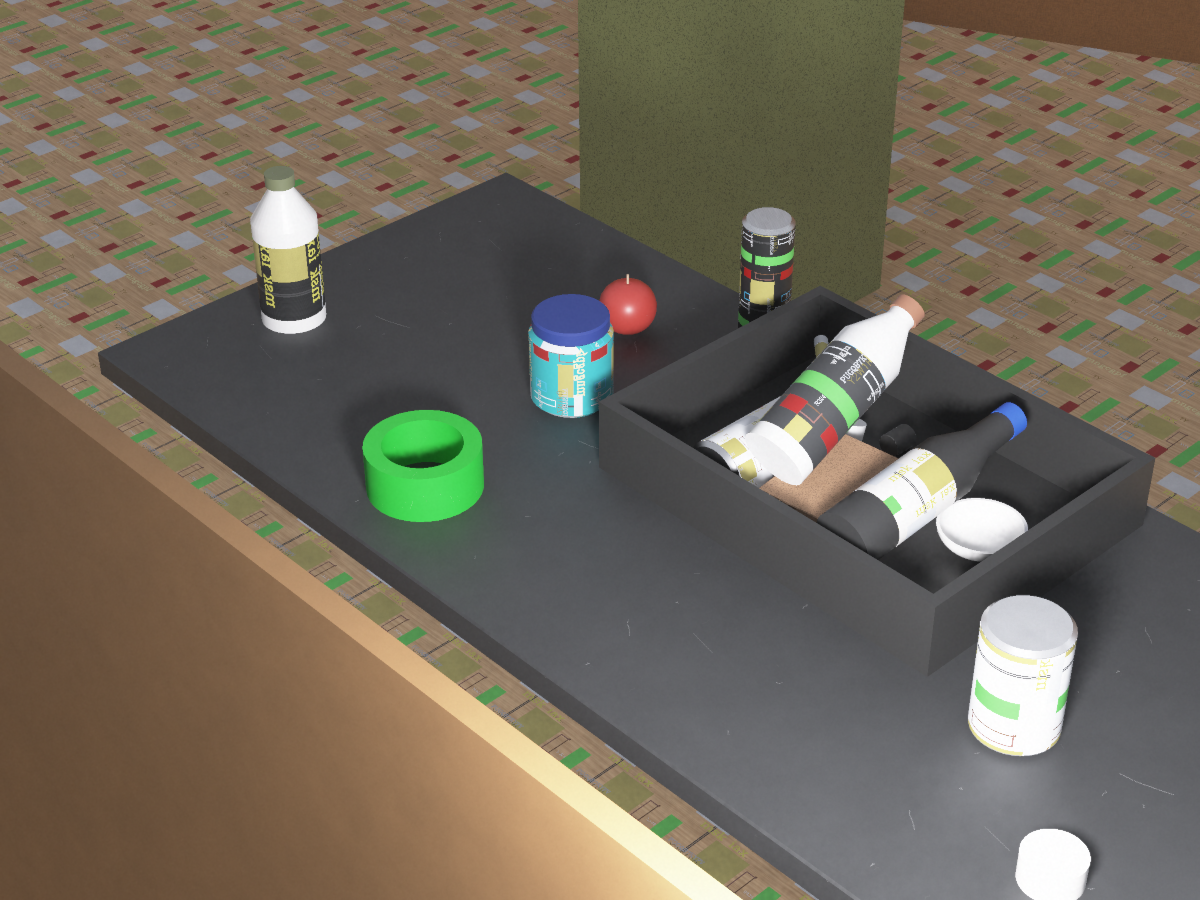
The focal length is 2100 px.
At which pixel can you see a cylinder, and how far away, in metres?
[1052, 865], 1.528 metres

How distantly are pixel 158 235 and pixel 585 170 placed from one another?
879 millimetres

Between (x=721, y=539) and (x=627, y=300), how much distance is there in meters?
0.351

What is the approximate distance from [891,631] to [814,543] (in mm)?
99

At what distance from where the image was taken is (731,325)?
7.126 feet

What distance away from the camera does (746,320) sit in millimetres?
2131

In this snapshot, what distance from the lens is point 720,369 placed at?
6.616 ft

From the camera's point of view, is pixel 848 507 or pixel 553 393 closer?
pixel 848 507

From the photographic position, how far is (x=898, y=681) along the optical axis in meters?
1.728

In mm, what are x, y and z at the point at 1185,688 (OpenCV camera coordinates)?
(480, 195, 1719)

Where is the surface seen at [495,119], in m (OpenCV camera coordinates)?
(-0.229, -0.725, 4.603)

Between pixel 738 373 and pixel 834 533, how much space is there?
11.60 inches

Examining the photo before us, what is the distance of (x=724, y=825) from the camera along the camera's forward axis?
5.341 feet

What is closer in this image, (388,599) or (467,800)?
(467,800)

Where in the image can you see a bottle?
[833,393]

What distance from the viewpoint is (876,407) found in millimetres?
2045

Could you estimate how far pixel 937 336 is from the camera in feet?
12.735

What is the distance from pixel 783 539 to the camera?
5.914 feet

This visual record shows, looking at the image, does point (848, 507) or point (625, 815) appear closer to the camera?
point (625, 815)
